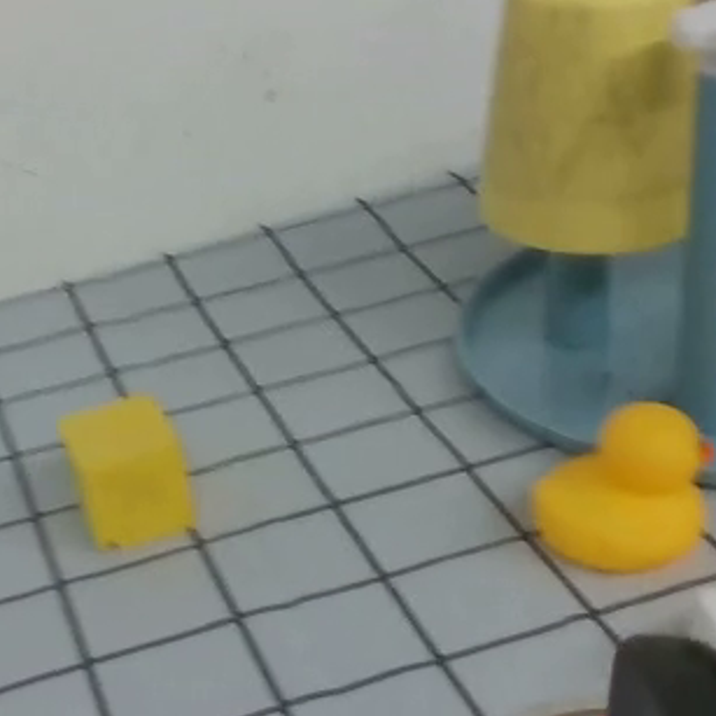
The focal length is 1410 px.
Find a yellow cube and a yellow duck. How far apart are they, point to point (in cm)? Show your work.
Yellow cube: at (124, 446), depth ≈ 46.8 cm
Yellow duck: at (621, 509), depth ≈ 41.9 cm
Offset in the image plane ≈ 14.9 cm
Depth offset = 46.8 - 41.9 = 4.9 cm
Total distance = √(offset in the image plane² + depth offset²) = √(14.9² + 4.9²) = 15.7 cm
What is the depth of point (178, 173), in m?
0.652
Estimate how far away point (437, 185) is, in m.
0.696
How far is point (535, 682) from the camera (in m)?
0.401
